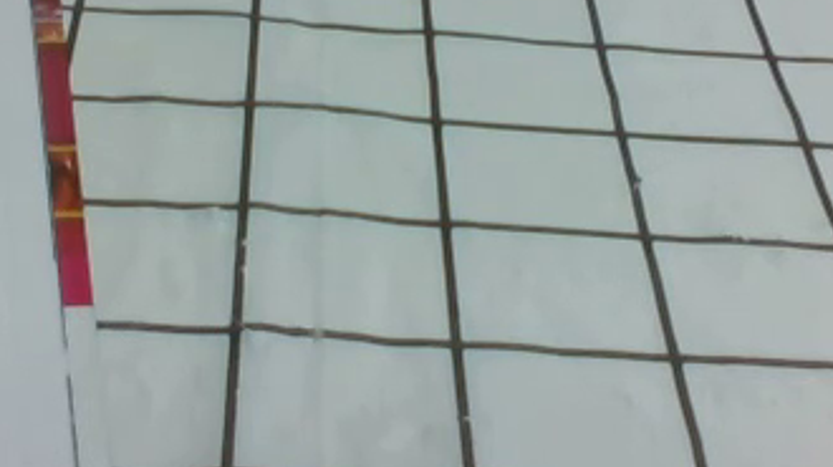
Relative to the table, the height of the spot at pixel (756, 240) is 0.00 m.
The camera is 0.24 m above the table.
